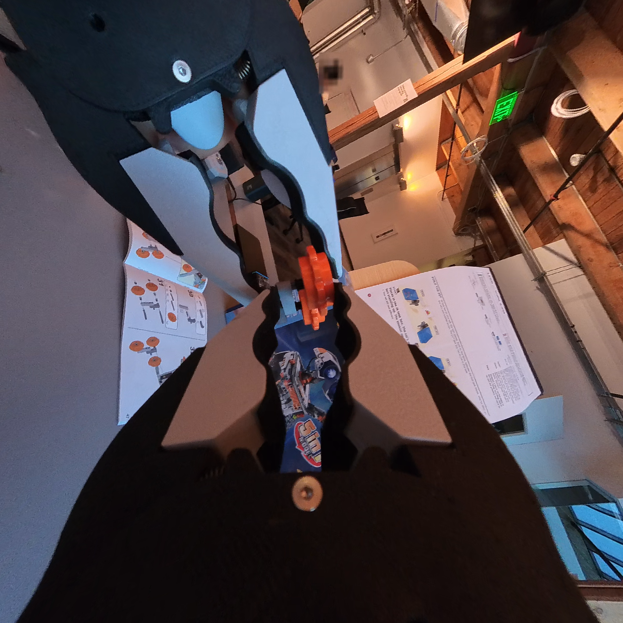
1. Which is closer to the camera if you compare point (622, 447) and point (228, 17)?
point (228, 17)
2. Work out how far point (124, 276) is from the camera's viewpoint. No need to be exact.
12 inches
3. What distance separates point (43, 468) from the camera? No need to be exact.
8 inches
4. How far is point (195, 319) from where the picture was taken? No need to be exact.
15 inches
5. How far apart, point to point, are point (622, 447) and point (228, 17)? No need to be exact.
212 inches
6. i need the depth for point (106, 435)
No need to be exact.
10 inches
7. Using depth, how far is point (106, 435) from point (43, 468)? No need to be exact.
2 inches
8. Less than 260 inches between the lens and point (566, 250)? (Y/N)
Y
